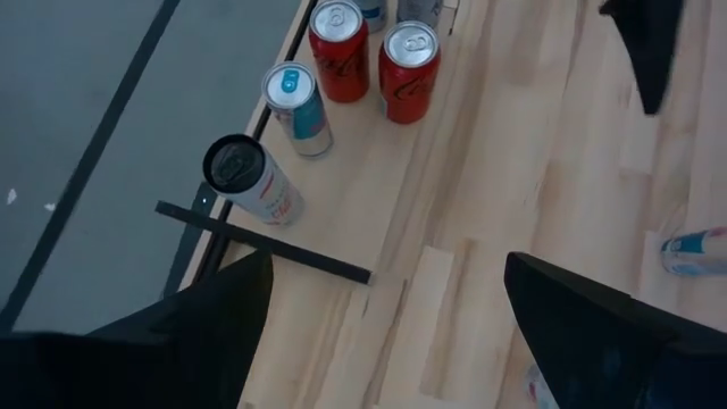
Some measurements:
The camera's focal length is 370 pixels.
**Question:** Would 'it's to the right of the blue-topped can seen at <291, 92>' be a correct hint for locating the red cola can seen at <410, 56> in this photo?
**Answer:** yes

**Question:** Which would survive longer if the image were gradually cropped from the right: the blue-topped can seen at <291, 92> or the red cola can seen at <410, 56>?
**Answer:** the blue-topped can

